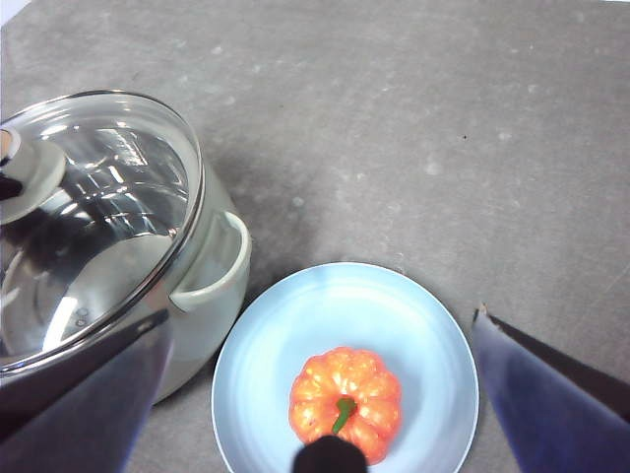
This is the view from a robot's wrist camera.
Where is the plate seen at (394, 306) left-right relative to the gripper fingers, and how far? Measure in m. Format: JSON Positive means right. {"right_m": 0.062}
